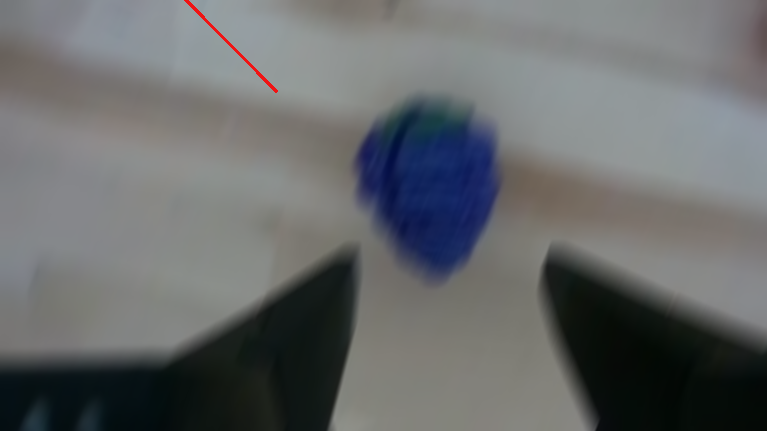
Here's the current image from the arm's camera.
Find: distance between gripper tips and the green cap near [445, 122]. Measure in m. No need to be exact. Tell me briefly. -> 0.05m in a straight line.
